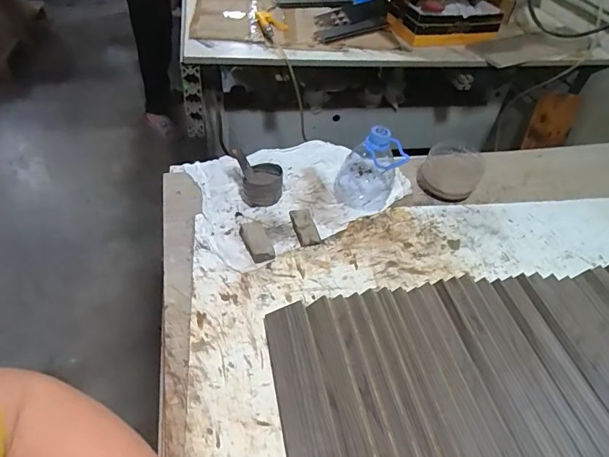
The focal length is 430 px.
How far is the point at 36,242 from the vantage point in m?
1.955

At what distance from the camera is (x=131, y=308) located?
1.713 meters

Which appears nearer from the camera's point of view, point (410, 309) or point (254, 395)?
point (254, 395)

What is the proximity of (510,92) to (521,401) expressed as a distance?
1.684 meters

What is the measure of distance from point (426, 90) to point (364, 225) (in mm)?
1220

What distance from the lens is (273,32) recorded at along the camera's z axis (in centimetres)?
134.3

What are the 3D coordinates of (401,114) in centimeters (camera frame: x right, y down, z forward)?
(41.4, -48.2, 183.3)

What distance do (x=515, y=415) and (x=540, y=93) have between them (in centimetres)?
148.2

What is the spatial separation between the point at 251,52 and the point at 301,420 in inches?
42.68

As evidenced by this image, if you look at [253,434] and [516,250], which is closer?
[253,434]

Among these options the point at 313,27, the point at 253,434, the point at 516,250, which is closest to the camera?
the point at 253,434

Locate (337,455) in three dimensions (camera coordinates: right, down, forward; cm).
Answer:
(3.3, 22.3, 42.4)

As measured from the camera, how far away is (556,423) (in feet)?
1.509

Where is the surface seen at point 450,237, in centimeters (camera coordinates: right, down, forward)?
(23.9, 1.5, 70.9)

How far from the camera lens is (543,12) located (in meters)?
1.607

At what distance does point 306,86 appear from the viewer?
5.533 ft

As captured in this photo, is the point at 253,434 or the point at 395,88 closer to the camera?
the point at 253,434

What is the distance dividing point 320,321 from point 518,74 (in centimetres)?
169.7

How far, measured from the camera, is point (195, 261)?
2.055 ft

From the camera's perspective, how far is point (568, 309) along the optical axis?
22.37 inches

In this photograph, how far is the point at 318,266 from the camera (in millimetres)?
638

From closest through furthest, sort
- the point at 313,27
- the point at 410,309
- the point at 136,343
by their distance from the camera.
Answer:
the point at 410,309
the point at 313,27
the point at 136,343

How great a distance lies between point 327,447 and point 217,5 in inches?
62.42
